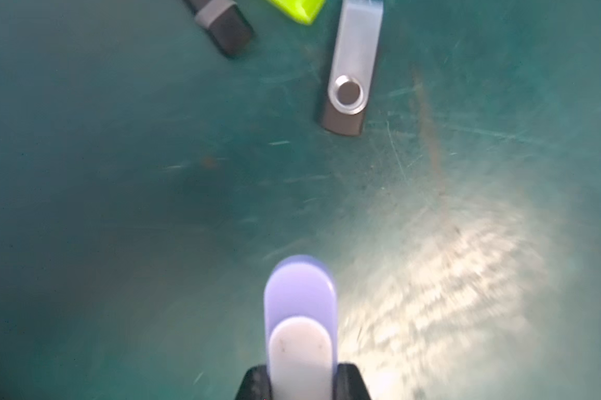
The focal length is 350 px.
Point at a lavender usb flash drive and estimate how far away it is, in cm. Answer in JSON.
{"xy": [299, 294], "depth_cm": 8.2}
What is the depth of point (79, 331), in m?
0.17
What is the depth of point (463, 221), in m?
0.16
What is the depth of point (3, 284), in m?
0.18
